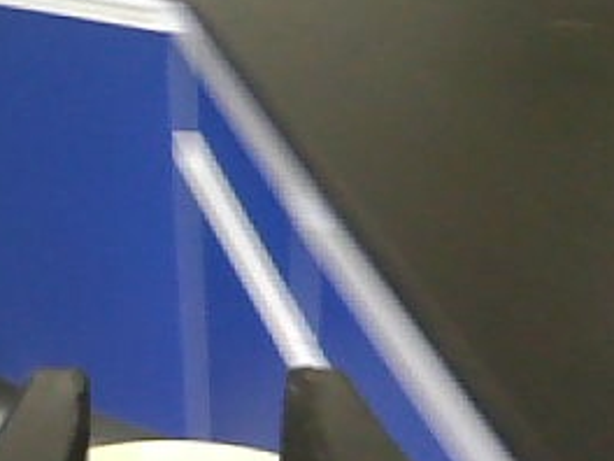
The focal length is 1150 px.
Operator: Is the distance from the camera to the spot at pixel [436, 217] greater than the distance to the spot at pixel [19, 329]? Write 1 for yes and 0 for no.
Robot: 0
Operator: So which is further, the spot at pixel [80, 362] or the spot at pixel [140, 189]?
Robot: the spot at pixel [80, 362]
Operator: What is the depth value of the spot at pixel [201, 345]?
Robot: 1.35 m
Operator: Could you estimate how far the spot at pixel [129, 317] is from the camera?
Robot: 1.43 m
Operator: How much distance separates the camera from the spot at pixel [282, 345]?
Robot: 0.97 m
